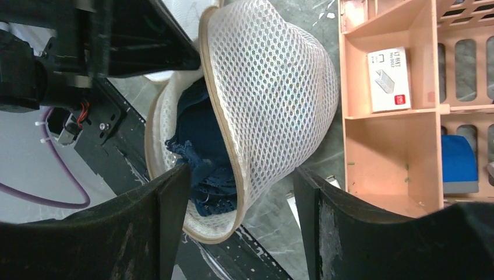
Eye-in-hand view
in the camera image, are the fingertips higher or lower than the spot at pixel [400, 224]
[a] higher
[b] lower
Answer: a
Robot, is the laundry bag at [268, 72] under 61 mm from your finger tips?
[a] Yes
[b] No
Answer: b
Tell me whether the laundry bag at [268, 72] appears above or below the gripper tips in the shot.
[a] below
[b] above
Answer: b
